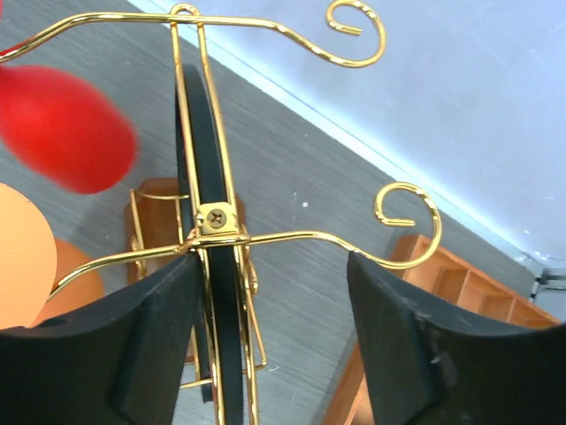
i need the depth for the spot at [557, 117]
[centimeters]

32.5 centimeters

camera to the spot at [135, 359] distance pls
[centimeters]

8.1 centimeters

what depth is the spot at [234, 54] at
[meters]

0.465 meters

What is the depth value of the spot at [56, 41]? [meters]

0.409 meters

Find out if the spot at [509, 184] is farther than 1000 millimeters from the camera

no

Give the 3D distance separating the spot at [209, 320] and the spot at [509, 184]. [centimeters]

45.1 centimeters

